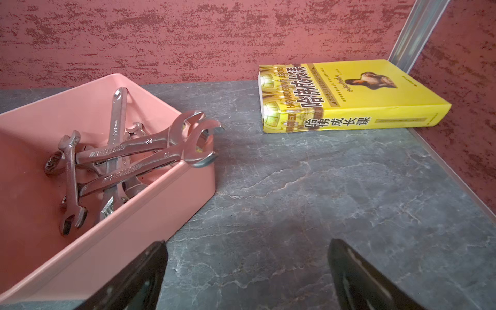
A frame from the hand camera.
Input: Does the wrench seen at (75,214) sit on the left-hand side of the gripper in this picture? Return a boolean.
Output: true
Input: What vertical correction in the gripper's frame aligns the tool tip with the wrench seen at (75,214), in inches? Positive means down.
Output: 1.8
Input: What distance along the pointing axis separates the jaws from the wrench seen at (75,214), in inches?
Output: 2.7
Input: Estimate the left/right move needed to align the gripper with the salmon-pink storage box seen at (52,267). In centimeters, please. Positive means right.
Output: -10.9
